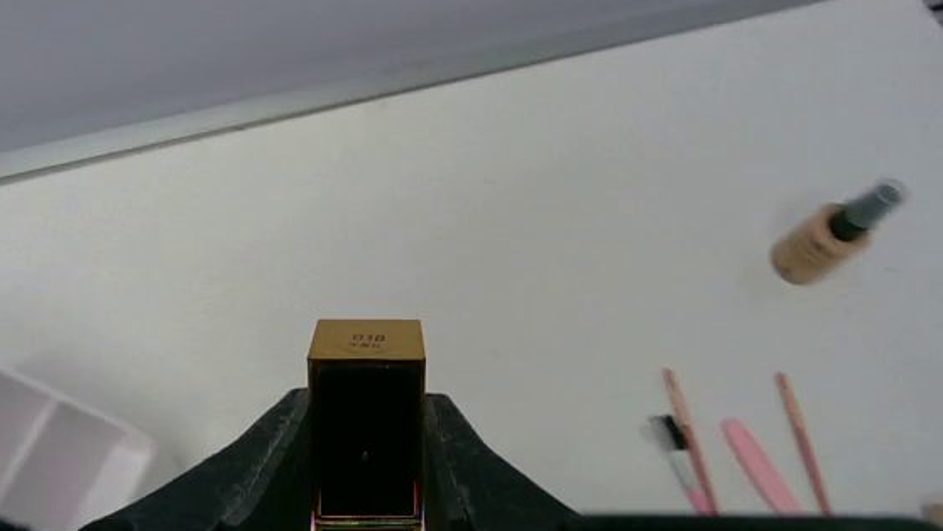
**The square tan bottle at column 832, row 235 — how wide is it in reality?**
0.035 m

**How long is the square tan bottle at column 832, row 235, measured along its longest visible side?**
0.092 m

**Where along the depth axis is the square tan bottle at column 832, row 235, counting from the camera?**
0.418 m

